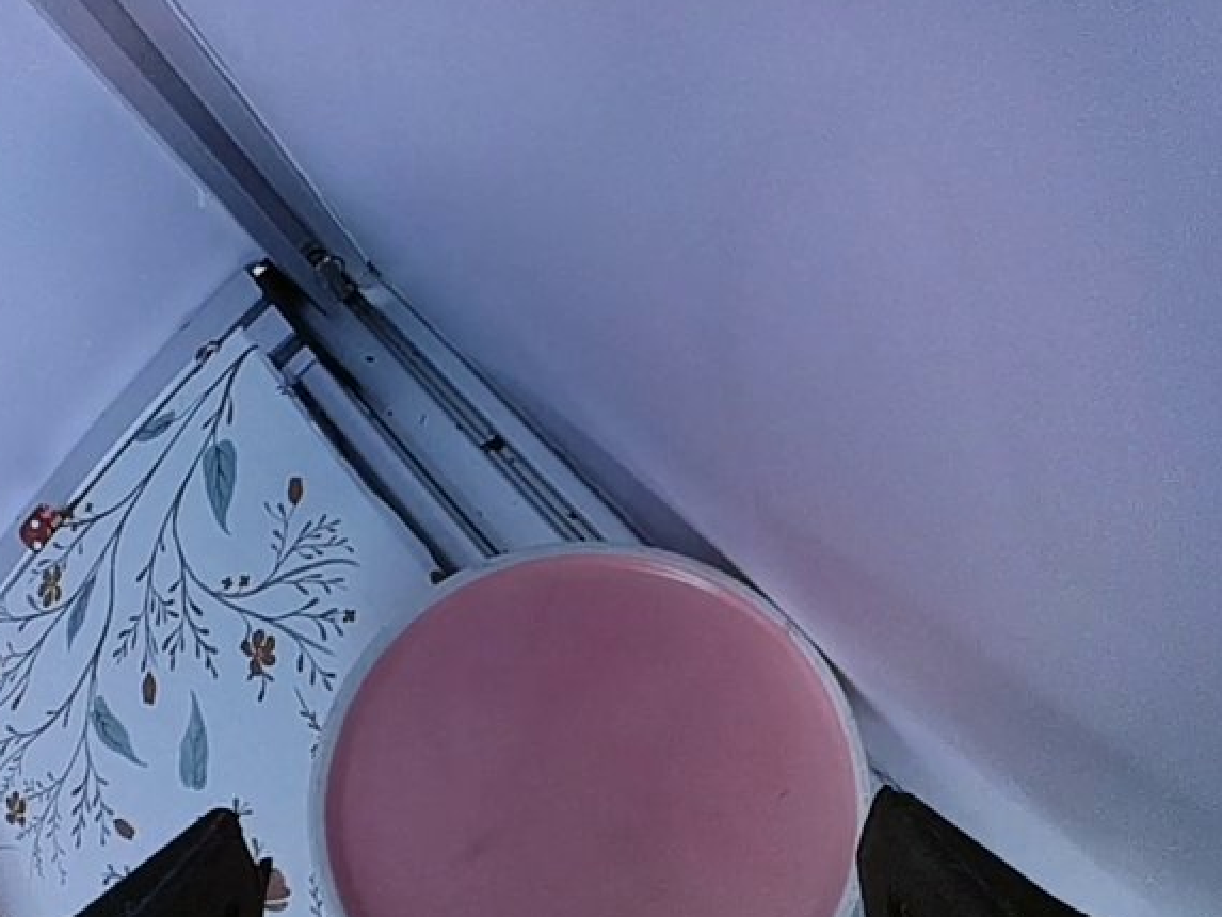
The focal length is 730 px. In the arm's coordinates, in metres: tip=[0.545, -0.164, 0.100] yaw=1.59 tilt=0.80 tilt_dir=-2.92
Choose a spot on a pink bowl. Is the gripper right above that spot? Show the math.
Pink bowl: at (591, 775)
Where the gripper would land: (610, 811)
Offset right in the picture ≈ -0.004 m
Offset up in the picture ≈ 0.008 m
Picture right, in the arm's axes = (cos(yaw), sin(yaw)) = (cos(1.59), sin(1.59)) = (-0.019, 1.000)
Picture up, in the arm's axes = (-sin(yaw), cos(yaw)) = (-1.000, -0.019)
Move = offset right × picture right + offset up × picture up = -0.004 × (-0.019, 1.000) + 0.008 × (-1.000, -0.019) = (-0.008, -0.004) m
New position = tip + move = (0.545, -0.164) + (-0.008, -0.004) = (0.537, -0.168) m
Distance to move = √((-0.008)² + (-0.004)²) = 0.009 m
Lined up (within 0.02 m)? 0.009 < 0.02, so yes
